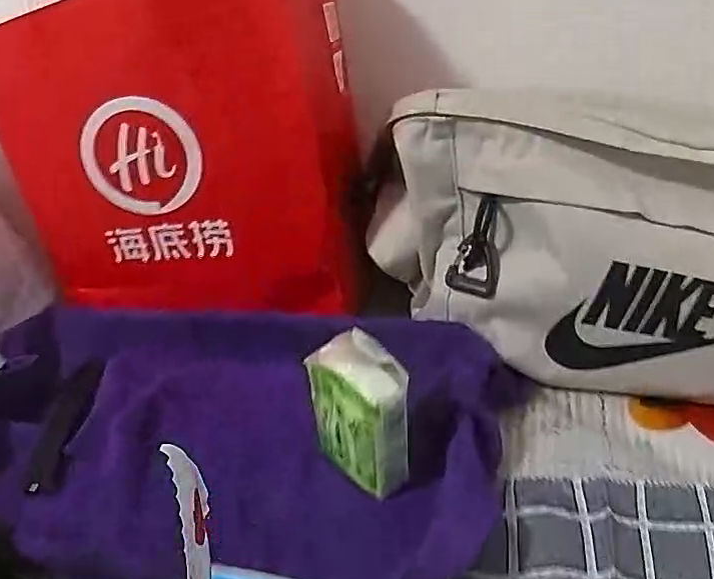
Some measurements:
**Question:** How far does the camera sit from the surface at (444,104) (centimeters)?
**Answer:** 35.7 cm

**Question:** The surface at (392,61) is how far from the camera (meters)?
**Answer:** 0.448 m

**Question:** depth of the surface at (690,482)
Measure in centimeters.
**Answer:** 32.0 cm

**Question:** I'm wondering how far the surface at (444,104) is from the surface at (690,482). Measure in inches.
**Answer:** 10.2 in

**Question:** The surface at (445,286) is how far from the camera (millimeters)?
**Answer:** 393 mm

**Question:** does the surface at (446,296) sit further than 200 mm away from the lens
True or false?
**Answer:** true

